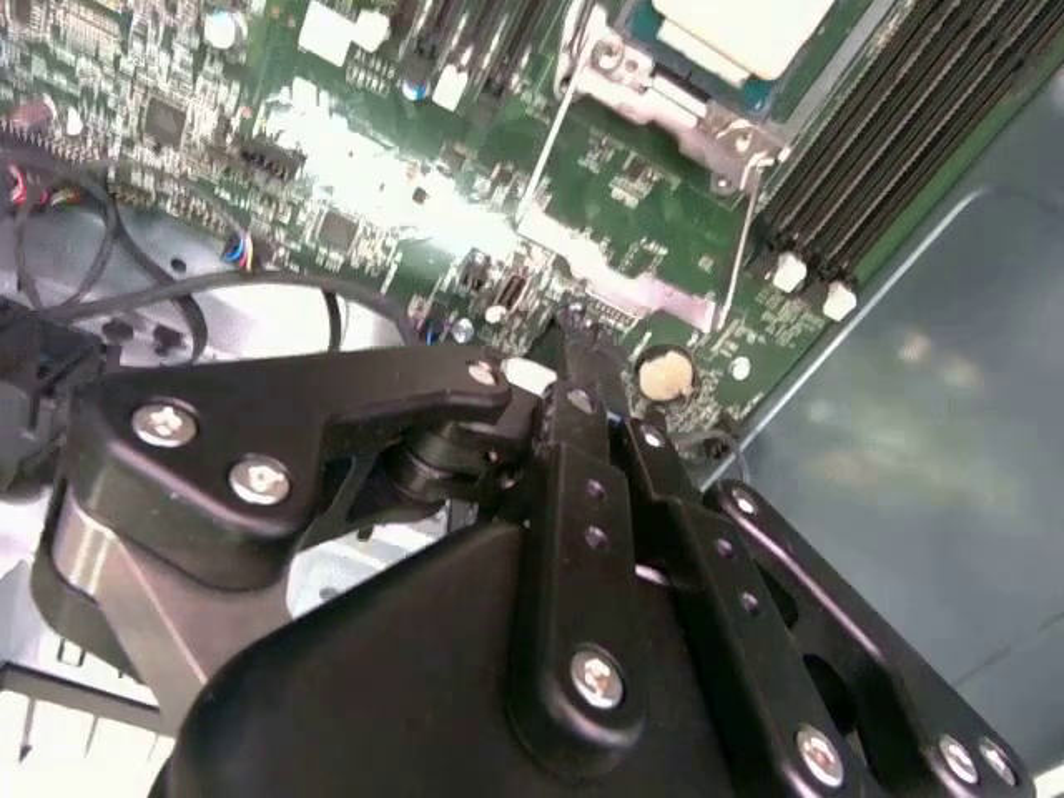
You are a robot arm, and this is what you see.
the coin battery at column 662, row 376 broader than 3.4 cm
nope
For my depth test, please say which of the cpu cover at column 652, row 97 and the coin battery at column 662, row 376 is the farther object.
coin battery
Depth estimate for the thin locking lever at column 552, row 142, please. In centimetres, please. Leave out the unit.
19.8
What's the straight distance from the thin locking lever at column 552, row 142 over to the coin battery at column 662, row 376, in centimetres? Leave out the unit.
8.9
